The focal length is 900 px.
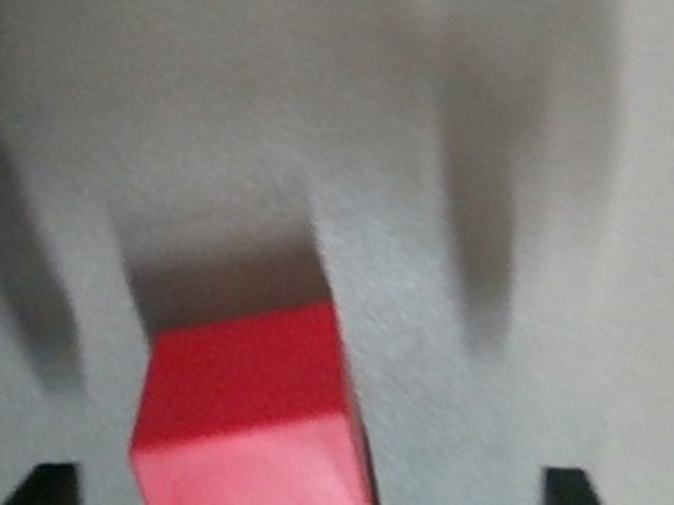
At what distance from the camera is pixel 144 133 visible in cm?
15.3

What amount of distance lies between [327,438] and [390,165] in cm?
5.0

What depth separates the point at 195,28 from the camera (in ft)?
0.478

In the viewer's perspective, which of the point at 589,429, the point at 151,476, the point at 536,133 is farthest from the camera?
the point at 589,429

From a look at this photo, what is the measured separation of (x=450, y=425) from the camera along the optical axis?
7.24 inches

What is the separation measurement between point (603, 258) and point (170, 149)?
8.3cm

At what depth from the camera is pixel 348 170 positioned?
0.519ft

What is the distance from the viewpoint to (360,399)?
17.9 centimetres

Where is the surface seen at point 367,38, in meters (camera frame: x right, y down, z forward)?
(0.005, -0.036, 0.148)

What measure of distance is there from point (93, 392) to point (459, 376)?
71 mm

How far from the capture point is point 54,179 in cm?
15.6

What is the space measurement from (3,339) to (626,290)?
0.118 metres

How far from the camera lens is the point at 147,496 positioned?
0.137 metres

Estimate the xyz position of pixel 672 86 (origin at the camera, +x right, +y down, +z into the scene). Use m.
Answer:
(0.059, -0.029, 0.155)

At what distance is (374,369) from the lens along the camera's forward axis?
0.176 m

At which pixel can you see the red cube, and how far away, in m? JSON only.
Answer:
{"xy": [248, 441], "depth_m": 0.134}

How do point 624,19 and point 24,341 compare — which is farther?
point 24,341

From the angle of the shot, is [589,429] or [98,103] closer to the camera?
[98,103]
